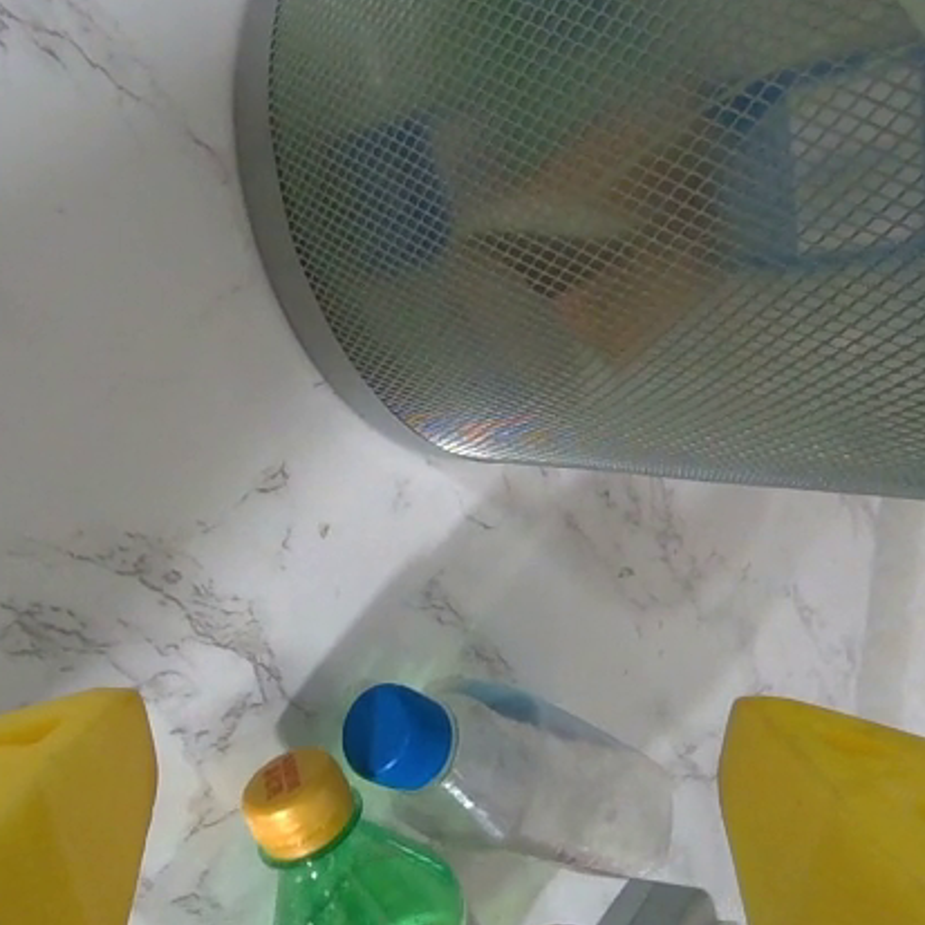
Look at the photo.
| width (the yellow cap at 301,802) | 2.9 cm. |
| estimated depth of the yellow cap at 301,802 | 24.1 cm. |
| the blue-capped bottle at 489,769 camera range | 29.0 cm. |
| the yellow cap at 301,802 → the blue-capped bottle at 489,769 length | 7.4 cm. |
